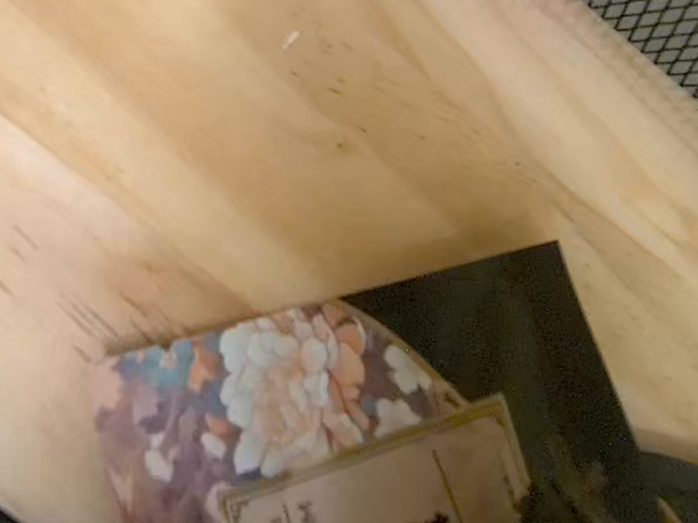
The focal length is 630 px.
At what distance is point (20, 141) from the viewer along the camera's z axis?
111 millimetres

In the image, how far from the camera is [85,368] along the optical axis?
0.371ft

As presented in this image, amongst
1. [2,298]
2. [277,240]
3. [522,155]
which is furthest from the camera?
[522,155]

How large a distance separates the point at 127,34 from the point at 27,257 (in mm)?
48

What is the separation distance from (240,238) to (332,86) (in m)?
0.040

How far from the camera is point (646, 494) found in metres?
0.148

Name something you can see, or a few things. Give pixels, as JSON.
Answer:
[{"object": "beige floral tea bag", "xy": [313, 494]}]

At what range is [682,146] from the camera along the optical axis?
186mm

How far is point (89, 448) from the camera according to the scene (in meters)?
0.112

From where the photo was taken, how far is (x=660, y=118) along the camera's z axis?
18.4cm

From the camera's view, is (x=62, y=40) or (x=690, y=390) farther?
(x=690, y=390)

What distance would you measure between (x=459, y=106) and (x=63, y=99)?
9.2 centimetres

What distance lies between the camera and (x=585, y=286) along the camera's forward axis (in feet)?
0.536

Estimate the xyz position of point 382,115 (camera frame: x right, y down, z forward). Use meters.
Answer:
(0.007, -0.032, 0.148)

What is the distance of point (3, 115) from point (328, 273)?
0.072 meters

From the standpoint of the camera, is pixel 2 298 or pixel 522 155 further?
pixel 522 155

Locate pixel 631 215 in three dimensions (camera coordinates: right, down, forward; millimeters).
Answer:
(66, -12, 174)

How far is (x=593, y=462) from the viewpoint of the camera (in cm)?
14.1
